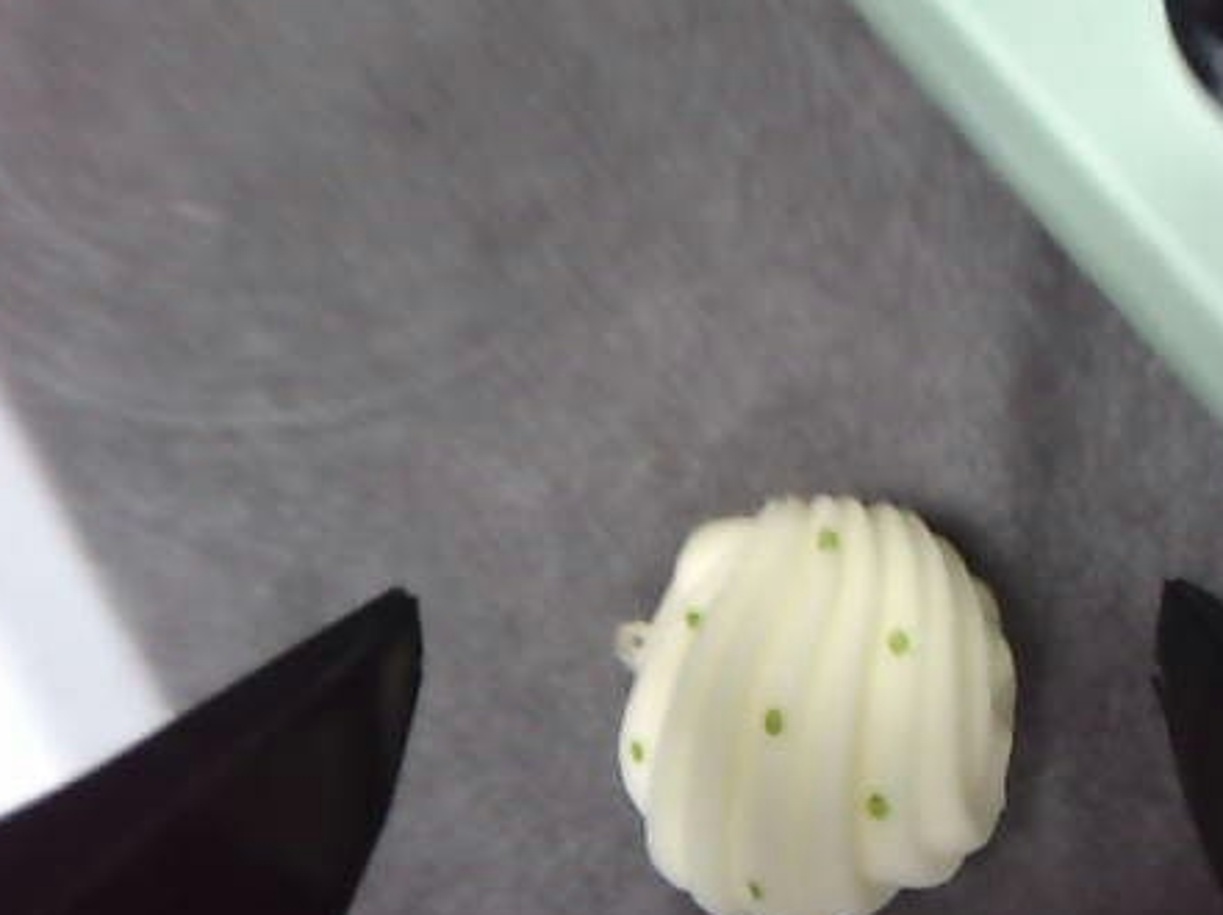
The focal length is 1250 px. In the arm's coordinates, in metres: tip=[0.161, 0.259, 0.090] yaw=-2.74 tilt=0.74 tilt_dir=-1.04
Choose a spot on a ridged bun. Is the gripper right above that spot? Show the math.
Ridged bun: at (822, 711)
Where the gripper would land: (828, 670)
Offset right in the image ≈ -0.001 m
Offset up in the image ≈ -0.005 m
Image right, in the arm's axes = (cos(yaw), sin(yaw)) = (cos(-2.74), sin(-2.74)) = (-0.920, -0.391)
Image up, in the arm's axes = (-sin(yaw), cos(yaw)) = (0.391, -0.920)
Move = offset right × image right + offset up × image up = -0.001 × (-0.920, -0.391) + (-0.005) × (0.391, -0.920) = (-0.001, 0.005) m
Goal = tip + move = (0.161, 0.259) + (-0.001, 0.005) = (0.160, 0.264) m
Length of the move = √((-0.001)² + 0.005²) = 0.005 m
Lined up (within 0.02 m)? 0.005 < 0.02, so yes
